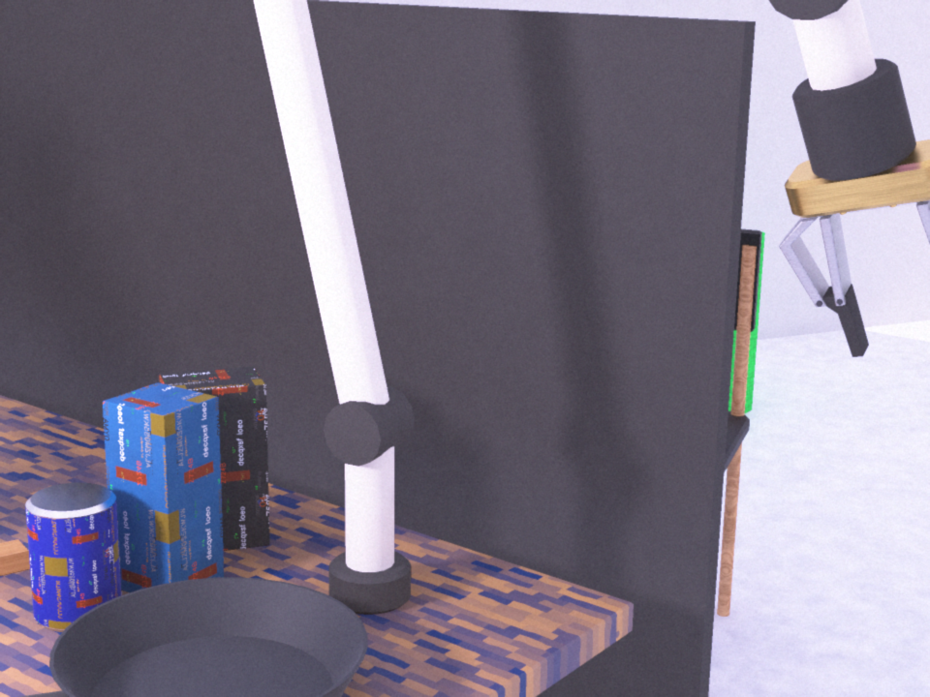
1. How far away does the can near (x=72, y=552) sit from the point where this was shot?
approx. 1.18 m
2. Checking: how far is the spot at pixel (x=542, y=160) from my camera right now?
approx. 1.39 m
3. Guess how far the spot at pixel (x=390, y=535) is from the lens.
approx. 1.25 m
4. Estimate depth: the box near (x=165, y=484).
approx. 1.22 m
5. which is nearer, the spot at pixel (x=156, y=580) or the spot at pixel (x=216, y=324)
the spot at pixel (x=156, y=580)
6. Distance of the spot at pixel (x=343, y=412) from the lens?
approx. 1.20 m
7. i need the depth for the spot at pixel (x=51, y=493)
approx. 1.21 m
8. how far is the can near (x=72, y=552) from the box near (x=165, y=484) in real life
approx. 0.10 m
